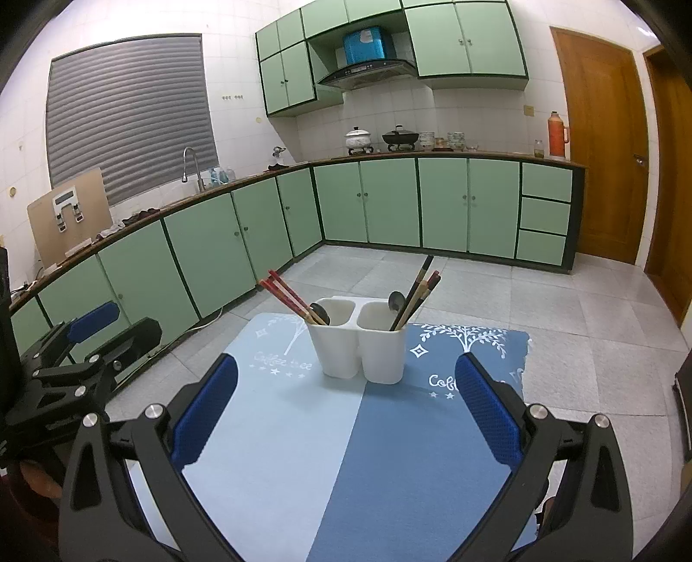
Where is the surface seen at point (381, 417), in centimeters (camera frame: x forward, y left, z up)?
(35.8, -5.0, -20.2)

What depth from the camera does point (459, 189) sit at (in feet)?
5.32

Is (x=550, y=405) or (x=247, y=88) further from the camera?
(x=247, y=88)

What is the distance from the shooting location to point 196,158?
5.235 feet

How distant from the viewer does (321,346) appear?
1.334 ft

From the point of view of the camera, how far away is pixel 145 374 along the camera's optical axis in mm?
1165

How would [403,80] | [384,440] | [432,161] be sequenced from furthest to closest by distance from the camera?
[403,80] > [432,161] > [384,440]

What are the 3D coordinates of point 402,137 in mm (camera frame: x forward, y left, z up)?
(1820, -425, 1133)

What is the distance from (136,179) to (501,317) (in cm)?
252.1

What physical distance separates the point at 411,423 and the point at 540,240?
1.73 metres

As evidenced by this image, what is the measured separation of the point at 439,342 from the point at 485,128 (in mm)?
2070

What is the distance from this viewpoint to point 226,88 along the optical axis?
1740 millimetres

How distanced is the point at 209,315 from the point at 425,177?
175.6cm

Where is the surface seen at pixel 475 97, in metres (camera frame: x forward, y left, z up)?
(1.589, -1.048, 1.514)

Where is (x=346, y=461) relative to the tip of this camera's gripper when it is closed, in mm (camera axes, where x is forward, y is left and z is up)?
(172, 3, -205)

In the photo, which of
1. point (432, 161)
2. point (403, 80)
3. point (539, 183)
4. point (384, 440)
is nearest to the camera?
point (384, 440)

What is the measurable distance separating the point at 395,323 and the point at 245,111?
2.56 metres

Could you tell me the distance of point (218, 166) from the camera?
193.2cm

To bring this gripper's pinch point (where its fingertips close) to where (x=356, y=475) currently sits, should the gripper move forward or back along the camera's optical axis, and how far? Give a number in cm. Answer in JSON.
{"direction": "forward", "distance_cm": 15.0}

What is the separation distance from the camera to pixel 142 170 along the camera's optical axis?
1373 mm

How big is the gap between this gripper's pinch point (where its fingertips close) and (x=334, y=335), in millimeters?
259

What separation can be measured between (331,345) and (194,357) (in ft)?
4.17

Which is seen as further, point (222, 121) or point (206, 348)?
point (222, 121)

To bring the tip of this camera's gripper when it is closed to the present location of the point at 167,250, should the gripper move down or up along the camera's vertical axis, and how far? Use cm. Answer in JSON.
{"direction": "up", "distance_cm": 22.1}

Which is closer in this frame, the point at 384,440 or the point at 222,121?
the point at 384,440

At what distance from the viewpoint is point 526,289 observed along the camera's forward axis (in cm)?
138.8

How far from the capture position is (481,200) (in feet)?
5.16
